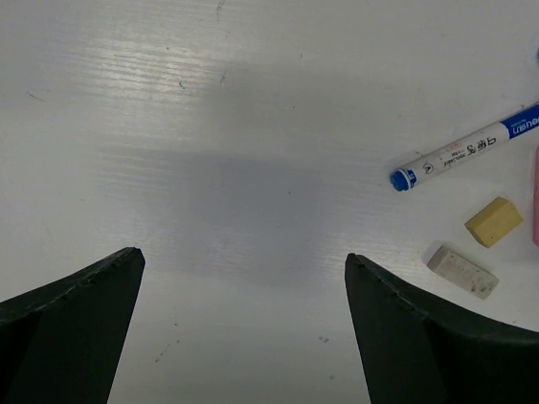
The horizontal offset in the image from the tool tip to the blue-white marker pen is 0.17 m to the right.
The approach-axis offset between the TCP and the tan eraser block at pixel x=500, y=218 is 0.09 m.
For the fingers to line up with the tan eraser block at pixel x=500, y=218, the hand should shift 0.18 m to the right.
